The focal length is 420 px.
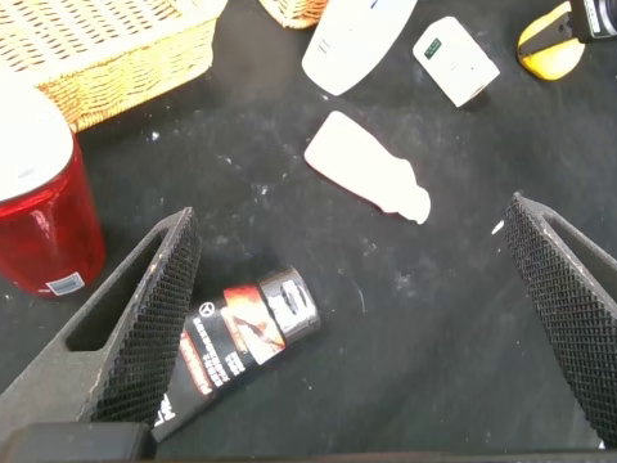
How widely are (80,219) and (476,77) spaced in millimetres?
380

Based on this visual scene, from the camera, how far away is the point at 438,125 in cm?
42.1

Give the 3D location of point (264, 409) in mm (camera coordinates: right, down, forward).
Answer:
(-29, 118, 276)

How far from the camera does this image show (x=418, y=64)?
442 mm

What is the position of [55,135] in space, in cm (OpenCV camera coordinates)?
(-8.8, -3.4, 14.6)

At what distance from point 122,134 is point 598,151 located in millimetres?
525

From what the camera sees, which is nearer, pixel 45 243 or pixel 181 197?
pixel 45 243

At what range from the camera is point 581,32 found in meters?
0.408

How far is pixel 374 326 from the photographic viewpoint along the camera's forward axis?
323 mm

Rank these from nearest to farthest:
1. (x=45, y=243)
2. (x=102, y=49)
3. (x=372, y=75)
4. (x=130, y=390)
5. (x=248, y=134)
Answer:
(x=130, y=390)
(x=45, y=243)
(x=102, y=49)
(x=248, y=134)
(x=372, y=75)

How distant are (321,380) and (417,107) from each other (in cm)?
28.2

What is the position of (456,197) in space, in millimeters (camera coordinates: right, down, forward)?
(143, -33, 396)

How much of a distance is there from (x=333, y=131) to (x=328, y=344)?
0.170 metres

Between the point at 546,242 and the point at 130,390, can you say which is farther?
the point at 546,242

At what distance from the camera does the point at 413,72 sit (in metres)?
0.435

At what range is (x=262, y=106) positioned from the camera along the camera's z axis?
35.9 centimetres

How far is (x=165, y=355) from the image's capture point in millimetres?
94

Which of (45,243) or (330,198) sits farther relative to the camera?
(330,198)

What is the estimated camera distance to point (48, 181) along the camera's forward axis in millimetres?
142

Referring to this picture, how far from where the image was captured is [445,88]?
1.430ft

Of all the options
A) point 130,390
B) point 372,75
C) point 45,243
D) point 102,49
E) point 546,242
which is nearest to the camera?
point 130,390

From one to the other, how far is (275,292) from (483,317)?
20.5 cm

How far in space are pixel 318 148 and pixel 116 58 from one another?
15.5cm
